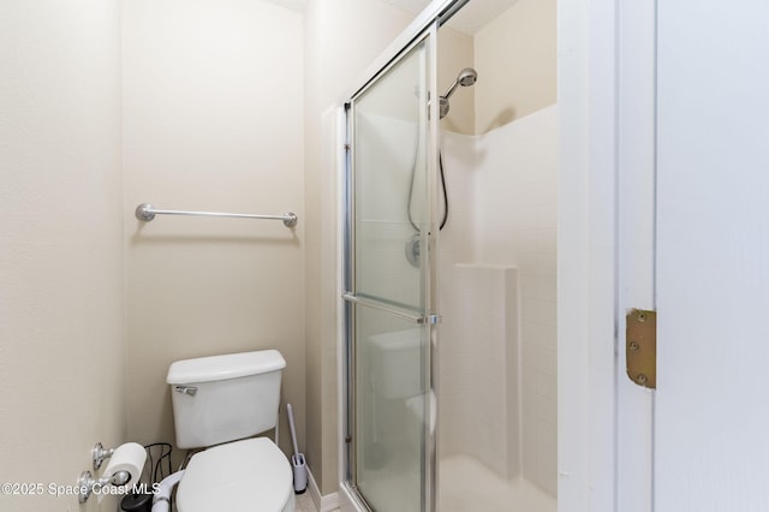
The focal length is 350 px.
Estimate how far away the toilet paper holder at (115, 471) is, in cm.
86.3
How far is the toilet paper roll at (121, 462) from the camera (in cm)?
86.9
